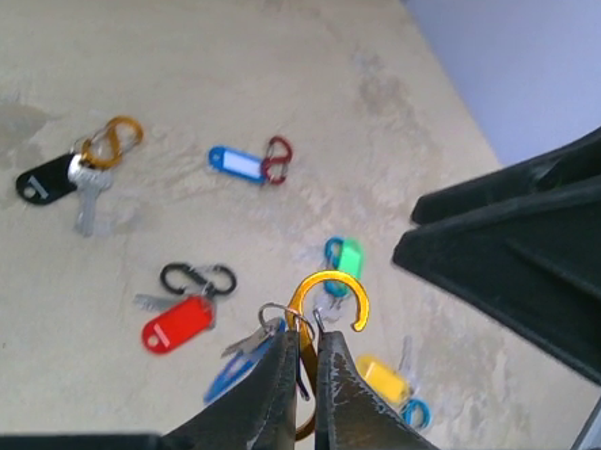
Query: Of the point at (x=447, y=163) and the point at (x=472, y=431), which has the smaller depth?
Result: The point at (x=472, y=431)
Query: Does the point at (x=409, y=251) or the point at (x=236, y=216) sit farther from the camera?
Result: The point at (x=236, y=216)
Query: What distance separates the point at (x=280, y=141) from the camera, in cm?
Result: 44.5 cm
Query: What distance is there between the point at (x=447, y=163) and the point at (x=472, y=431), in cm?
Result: 28.6 cm
